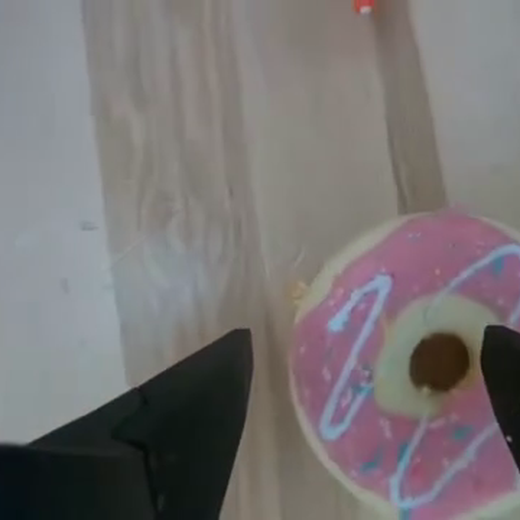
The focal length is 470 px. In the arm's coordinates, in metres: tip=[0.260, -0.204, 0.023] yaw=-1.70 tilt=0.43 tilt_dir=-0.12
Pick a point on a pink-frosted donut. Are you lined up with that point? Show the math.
Pink-frosted donut: at (442, 366)
Where the gripper would land: (371, 343)
Gap right in the picture: about 0.019 m
Gap up in the picture: about -0.006 m
Picture right, in the arm's axes = (cos(yaw), sin(yaw)) = (cos(-1.70), sin(-1.70)) = (-0.129, -0.992)
Picture up, in the arm's axes = (-sin(yaw), cos(yaw)) = (0.992, -0.129)
Move = gap right * picture right + gap up * picture up = 0.019 * (-0.129, -0.992) + (-0.006) * (0.992, -0.129) = (-0.008, -0.018) m
Target = tip + move = (0.260, -0.204) + (-0.008, -0.018) = (0.252, -0.222) m
Distance to move = sqrt((-0.008)^2 + (-0.018)^2) = 0.01970 m
Lined up (within 0.02 m)? 0.01970 < 0.02, so yes
